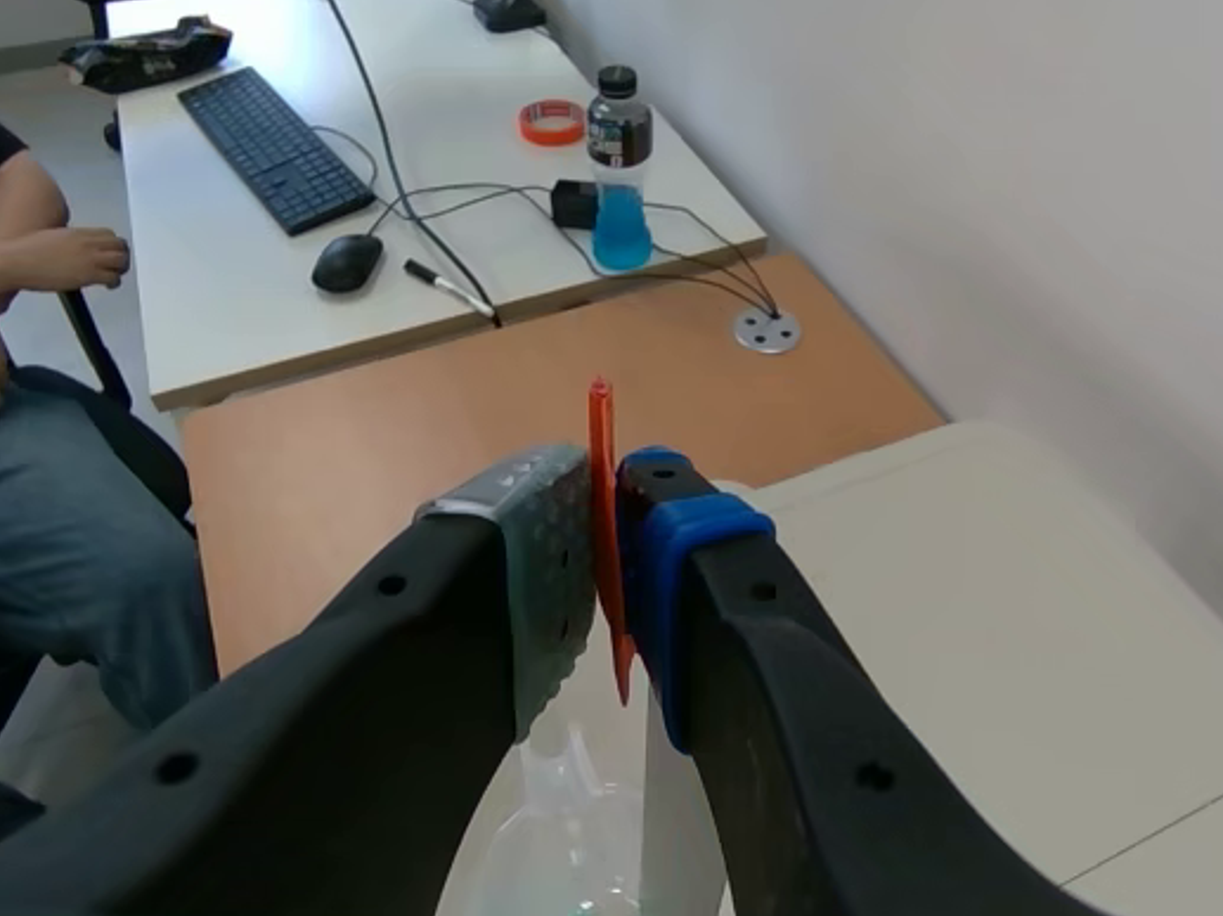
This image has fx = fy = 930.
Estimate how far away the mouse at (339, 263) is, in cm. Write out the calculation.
True span ~ 6.9 cm
Edge pixels: (315, 263), (379, 263)
Span in the image = 379 - 315 = 64 px
Distance from the camera = focal length * true span / span in the image = 930 * 6.9 / 64 = 100.3 cm
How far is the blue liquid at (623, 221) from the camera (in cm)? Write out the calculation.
True span ~ 9.2 cm
Edge pixels: (623, 188), (623, 268)
Span in the image = 268 - 188 = 80 px
Distance from the camera = focal length * true span / span in the image = 930 * 9.2 / 80 = 107.0 cm
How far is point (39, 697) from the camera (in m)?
1.434
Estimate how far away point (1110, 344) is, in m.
0.721
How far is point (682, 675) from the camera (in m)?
0.104
